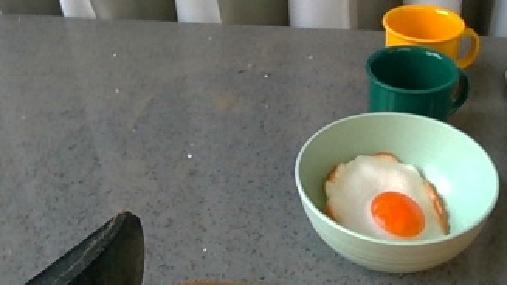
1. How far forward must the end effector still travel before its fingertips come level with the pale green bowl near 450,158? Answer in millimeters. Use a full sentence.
Measured along the approach axis, the fingertips are short of the pale green bowl near 450,158 by 286 millimeters.
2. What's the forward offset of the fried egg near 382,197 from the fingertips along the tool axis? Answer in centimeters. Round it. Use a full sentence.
Only counting the approach direction, the fried egg near 382,197 is forward of the fingertip plane by 25 centimeters.
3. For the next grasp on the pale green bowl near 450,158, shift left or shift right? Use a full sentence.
Relative to my fingers, the pale green bowl near 450,158 is on my right.
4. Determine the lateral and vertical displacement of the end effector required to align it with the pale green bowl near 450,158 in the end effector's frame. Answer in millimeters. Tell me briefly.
Move 76 millimeters right and 185 millimeters down.
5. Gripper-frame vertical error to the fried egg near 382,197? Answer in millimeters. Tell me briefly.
The gripper should go 191 millimeters down.
